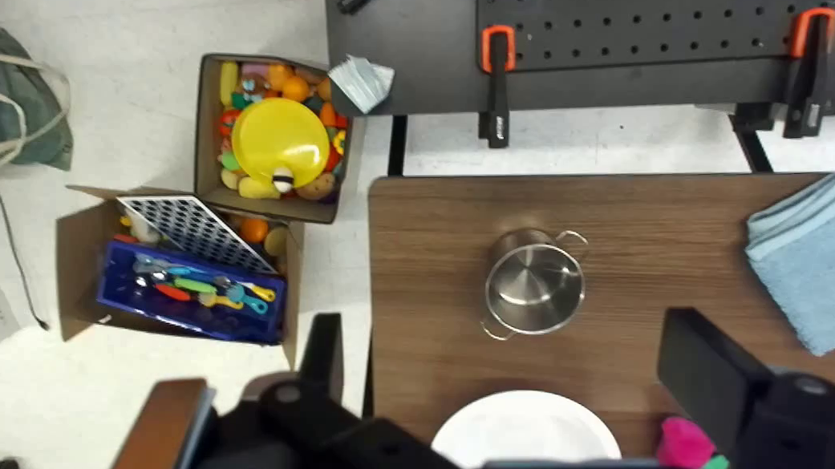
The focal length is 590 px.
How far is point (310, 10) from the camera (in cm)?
140.4
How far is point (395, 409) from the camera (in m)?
0.733
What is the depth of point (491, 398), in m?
0.672
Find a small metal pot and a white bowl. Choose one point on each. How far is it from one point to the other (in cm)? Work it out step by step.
Small metal pot: at (536, 288), depth: about 65.3 cm
White bowl: at (526, 423), depth: about 68.6 cm
Offset in the image plane: about 15.9 cm
Depth offset = 68.6 - 65.3 = 3.3 cm
Total distance = sqrt(offset in the image plane^2 + depth offset^2) = sqrt(15.9^2 + 3.3^2) = 16.2 cm
